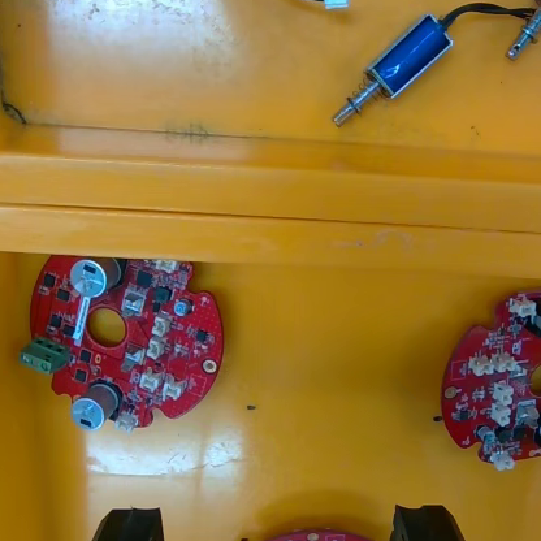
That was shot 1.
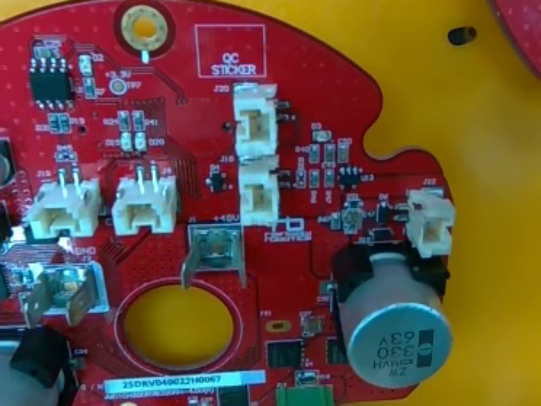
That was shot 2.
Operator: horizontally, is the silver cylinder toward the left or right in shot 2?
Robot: Right.
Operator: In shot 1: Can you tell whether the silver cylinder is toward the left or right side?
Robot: Left.
